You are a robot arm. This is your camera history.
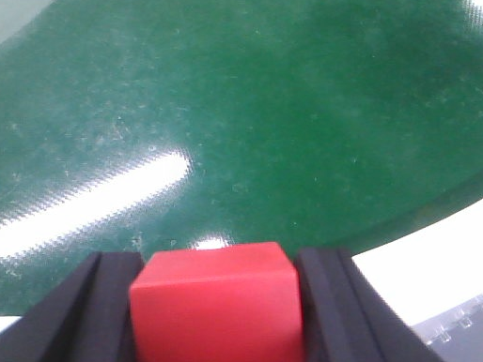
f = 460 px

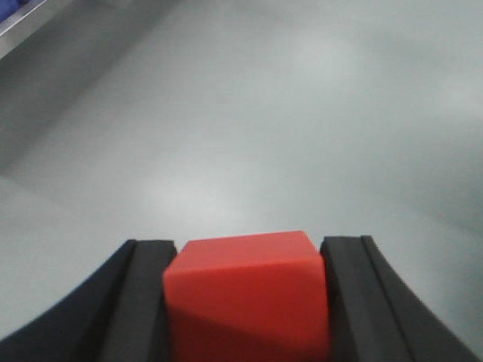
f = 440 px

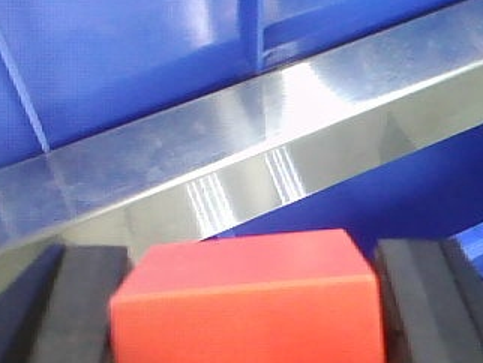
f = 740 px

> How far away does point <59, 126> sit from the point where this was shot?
I'd estimate 311 mm.
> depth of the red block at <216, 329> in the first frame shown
Its depth is about 96 mm.
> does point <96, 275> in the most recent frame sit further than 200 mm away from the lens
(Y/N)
N
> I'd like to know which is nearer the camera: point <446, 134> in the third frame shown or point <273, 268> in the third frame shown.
It looks like point <273, 268> in the third frame shown is nearer.
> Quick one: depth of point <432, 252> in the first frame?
Maybe 354 mm.
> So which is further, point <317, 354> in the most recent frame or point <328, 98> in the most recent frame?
My answer is point <328, 98> in the most recent frame.
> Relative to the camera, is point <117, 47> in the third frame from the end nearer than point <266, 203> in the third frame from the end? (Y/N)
N
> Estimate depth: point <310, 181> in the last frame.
Depth: 344 mm.
